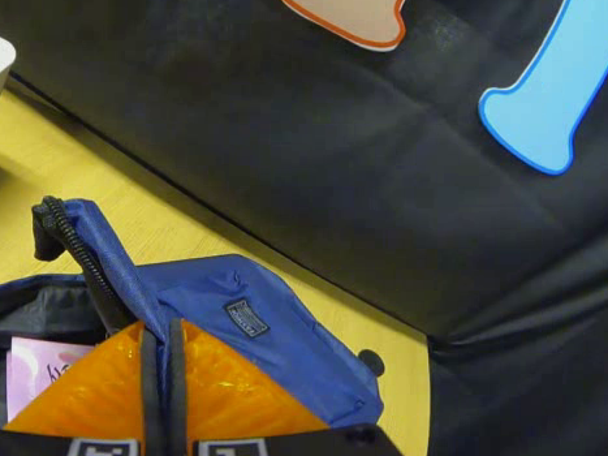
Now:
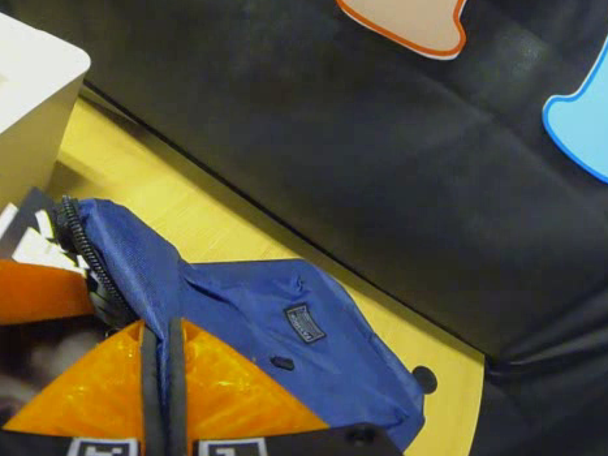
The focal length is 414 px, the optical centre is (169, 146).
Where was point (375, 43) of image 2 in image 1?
[313, 34]
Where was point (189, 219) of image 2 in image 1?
[122, 213]
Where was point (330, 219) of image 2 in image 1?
[264, 208]
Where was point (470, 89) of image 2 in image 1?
[407, 80]
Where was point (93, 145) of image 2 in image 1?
[18, 138]
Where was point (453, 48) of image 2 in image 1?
[392, 40]
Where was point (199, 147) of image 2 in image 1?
[128, 139]
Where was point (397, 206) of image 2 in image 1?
[333, 194]
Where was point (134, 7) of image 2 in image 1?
out of view
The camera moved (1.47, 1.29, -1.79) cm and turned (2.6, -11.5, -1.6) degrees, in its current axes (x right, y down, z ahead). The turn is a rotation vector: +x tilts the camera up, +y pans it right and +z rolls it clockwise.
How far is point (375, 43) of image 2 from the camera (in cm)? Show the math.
Match in image 1: (313, 34)
Lens distortion: too large to triangulate
Depth by eye: about 38.9 cm
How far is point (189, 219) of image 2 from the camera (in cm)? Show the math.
Match in image 1: (122, 213)
Lens distortion: too large to triangulate
Depth by eye: about 56.8 cm
